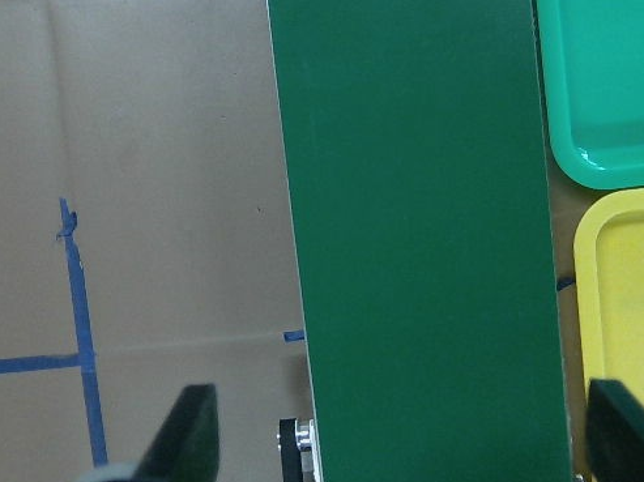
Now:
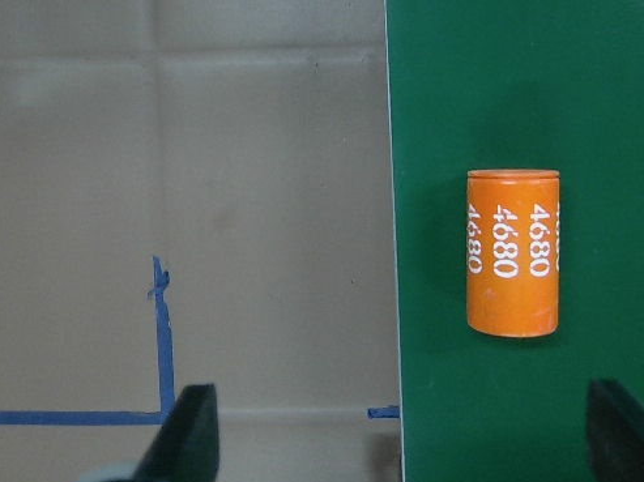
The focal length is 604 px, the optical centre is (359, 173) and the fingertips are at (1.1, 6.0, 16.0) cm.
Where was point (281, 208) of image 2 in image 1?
[183, 141]
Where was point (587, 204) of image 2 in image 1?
[463, 122]
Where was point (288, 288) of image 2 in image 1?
[196, 220]
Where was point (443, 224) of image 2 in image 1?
[331, 149]
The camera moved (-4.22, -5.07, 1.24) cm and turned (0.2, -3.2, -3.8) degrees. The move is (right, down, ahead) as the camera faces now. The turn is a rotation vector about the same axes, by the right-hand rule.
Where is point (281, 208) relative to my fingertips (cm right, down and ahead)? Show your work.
Match in image 1: (183, 141)
Lens distortion: small
With the camera's turn undone = (183, 141) rotated by (-0.2, 3.2, 3.8) degrees = (221, 133)
Disparity in y = 133 − 208 = -75 px
Pixels from centre = 133 − 173 = -40 px
Depth = (focal length × move down − pixels from centre × move ahead) / disparity = (604 × (-5.07) − (-40) × 1.24) / (-75) = (-3062.28 − (-49.6)) / (-75) = -3012.68 / (-75) = 40.2 cm
Right of the camera = (x − centre x) × depth / focal length = (281 − 359) × 40.2 / 604 = -5.2 cm
Down from the camera = (y − centre y) × depth / focal length = (208 − 173) × 40.2 / 604 = 2.3 cm
From the fingertips = (right, down, depth) − fingertips = (-5.2, 2.3, 40.2) − (1.1, 6.0, 16.0) = (-6.3, -3.7, 24.2) cm
Between the fingers? no
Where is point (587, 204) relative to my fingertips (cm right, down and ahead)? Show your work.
Match in image 1: (463, 122)
Lens distortion: small
With the camera's turn undone = (463, 122) rotated by (-0.2, 3.2, 3.8) degrees = (501, 132)
Disparity in x = 501 − 587 = -86 px
Pixels from centre = 501 − 359 = 142 px
Depth = (focal length × move right − pixels from centre × move ahead) / disparity = (604 × (-4.22) − 142 × 1.24) / (-86) = (-2548.88 − 176.08) / (-86) = -2724.96 / (-86) = 31.7 cm
Right of the camera = (x − centre x) × depth / focal length = (587 − 359) × 31.7 / 604 = 12.0 cm
Down from the camera = (y − centre y) × depth / focal length = (204 − 173) × 31.7 / 604 = 1.6 cm
From the fingertips = (right, down, depth) − fingertips = (12.0, 1.6, 31.7) − (1.1, 6.0, 16.0) = (10.9, -4.4, 15.7) cm
Between the fingers? no
